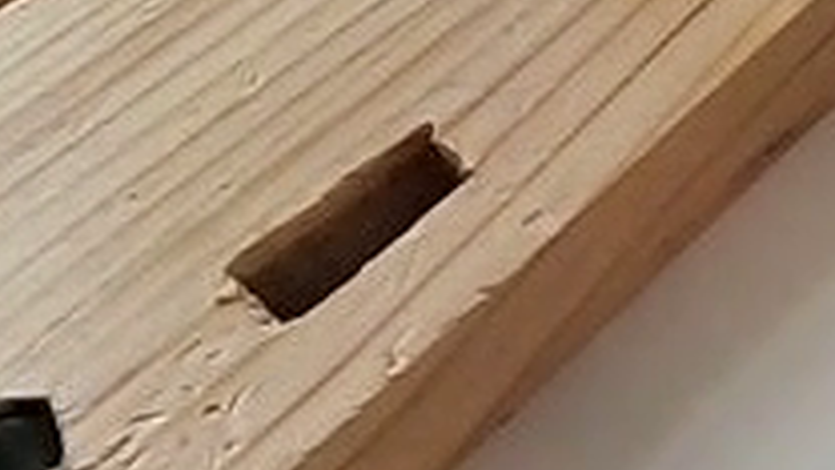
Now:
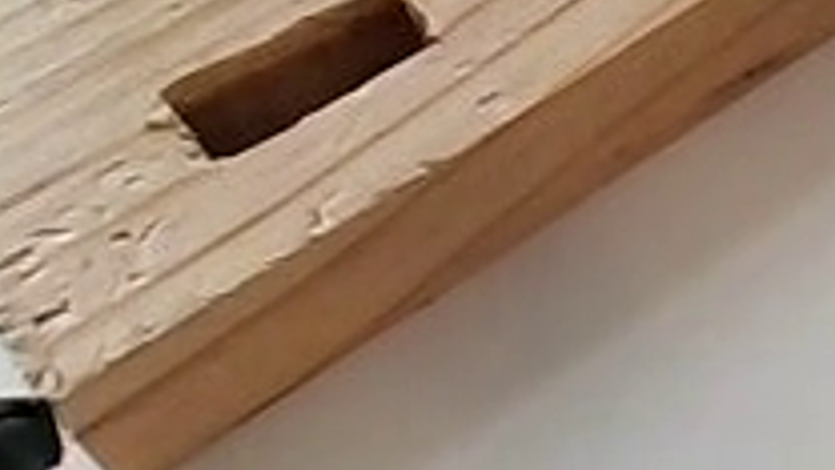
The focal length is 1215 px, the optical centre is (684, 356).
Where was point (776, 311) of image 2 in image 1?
out of view
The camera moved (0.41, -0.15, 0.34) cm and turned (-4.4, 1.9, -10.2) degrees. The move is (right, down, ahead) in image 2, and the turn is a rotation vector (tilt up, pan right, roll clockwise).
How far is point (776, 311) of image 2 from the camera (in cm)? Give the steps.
Match in image 1: out of view, so can't triangulate
Depth by eye ~ 16.2 cm
